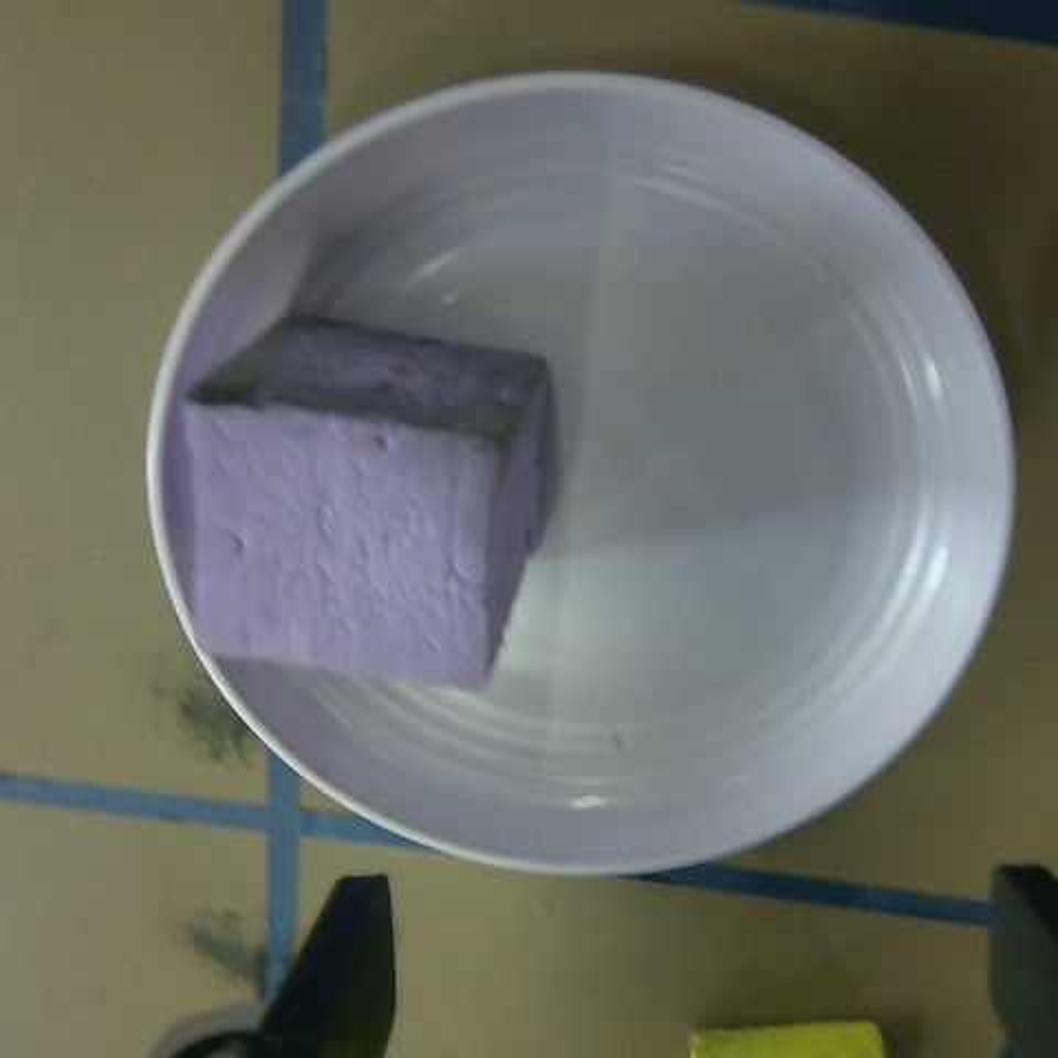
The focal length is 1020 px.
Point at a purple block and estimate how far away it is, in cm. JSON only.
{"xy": [355, 519], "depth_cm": 19.5}
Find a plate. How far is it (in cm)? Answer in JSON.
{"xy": [776, 483], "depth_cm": 25.4}
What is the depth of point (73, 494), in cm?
26.6
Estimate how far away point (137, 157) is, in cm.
23.3
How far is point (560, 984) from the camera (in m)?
0.324
